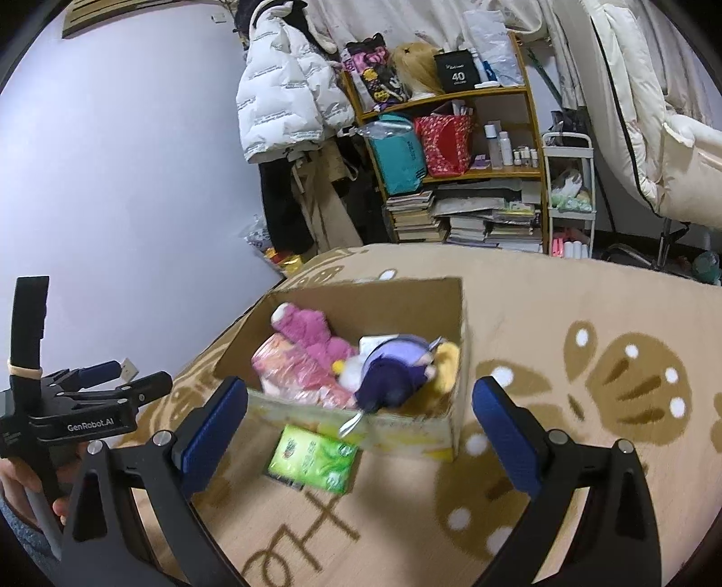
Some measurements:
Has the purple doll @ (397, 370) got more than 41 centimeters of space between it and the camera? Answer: no
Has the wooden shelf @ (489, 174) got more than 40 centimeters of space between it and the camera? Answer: yes
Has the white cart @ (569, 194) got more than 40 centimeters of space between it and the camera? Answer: yes
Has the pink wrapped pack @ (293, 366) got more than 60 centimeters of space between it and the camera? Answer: no
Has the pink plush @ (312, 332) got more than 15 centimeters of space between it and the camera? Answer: yes
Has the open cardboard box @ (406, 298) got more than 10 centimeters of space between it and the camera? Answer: yes
